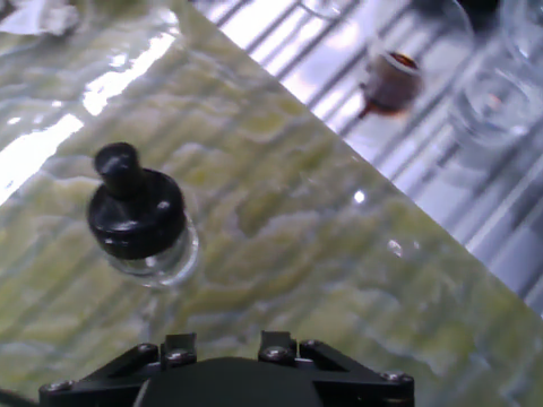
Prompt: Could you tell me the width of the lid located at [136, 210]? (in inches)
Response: roughly 2.3 inches

